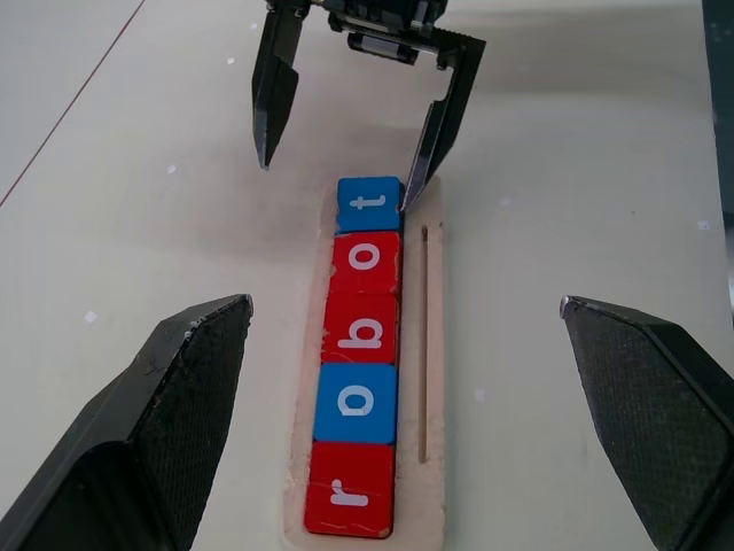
The wooden tray near (430, 346) — depth? Measure in m. Tell me briefly. -> Looks like 0.189 metres.
Which is more close to camera, the spot at (140, 117) or the spot at (377, 404)? Tell me briefly. -> Closer: the spot at (377, 404)
What's the camera's distance to the spot at (682, 343)? Measure in m. Tell me briefly. -> About 0.072 metres from the camera.
Please tell me the depth of the spot at (582, 18) as seen from the camera. Measure in m. Answer in a sentence. -> I'd estimate 0.276 metres.
The spot at (361, 167) — depth? Measure in m. Tell me briefly. -> 0.245 metres, roughly.
In three-dimensional space, how far apart are the spot at (582, 18) and the wooden tray near (430, 346)? Measure in m. Tell me briefly. -> Just about 0.233 metres.
Which is more close to camera, the spot at (210, 364) or the spot at (353, 324)? Tell me briefly. -> Looks like the spot at (210, 364).
